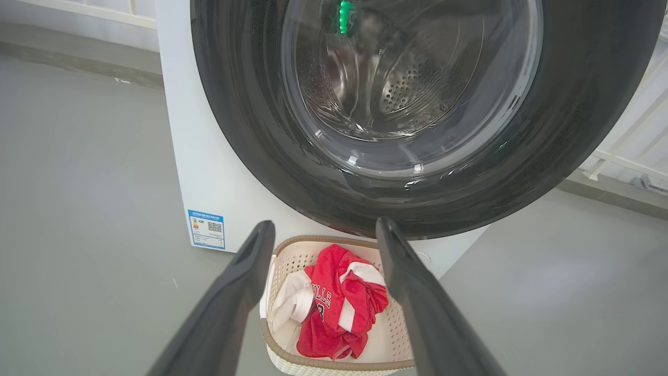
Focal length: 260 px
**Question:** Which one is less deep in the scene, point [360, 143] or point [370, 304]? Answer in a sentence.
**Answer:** The nearer one is point [360, 143].

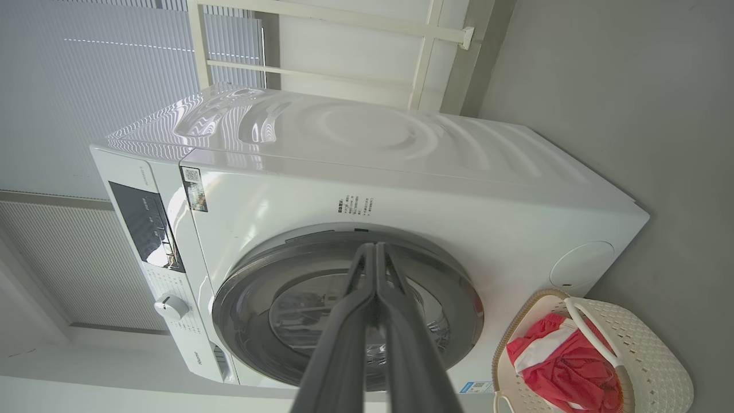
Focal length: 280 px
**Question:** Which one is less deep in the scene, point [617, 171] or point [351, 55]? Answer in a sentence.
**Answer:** The nearer one is point [617, 171].

